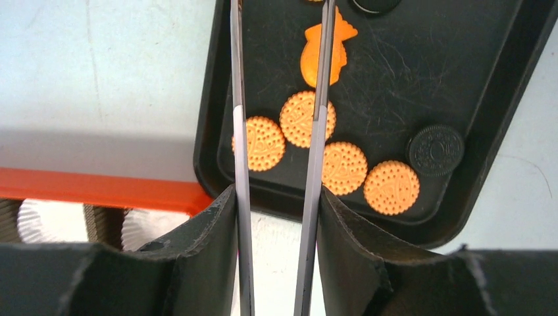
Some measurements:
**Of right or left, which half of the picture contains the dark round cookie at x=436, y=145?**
right

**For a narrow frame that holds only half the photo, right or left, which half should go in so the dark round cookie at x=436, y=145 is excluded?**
left

